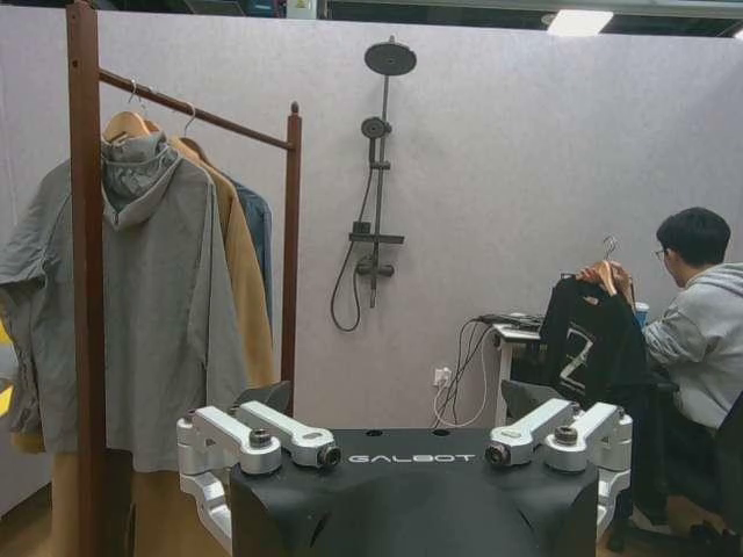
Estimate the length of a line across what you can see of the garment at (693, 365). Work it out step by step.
True size: about 43.5 cm
Edges: (693, 279), (693, 420)
Apparent size = 420 - 279 = 141 px
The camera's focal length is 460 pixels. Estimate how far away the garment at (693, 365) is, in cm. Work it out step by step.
Depth = focal length * true size / apparent size = 460 * 43.5 / 141 = 141.9 cm
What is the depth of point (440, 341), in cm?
239.2
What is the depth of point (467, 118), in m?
2.270
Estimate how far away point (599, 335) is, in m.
1.467
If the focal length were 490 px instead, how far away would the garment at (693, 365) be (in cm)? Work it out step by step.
Depth = focal length * true size / apparent size = 490 * 43.5 / 141 = 151.2 cm
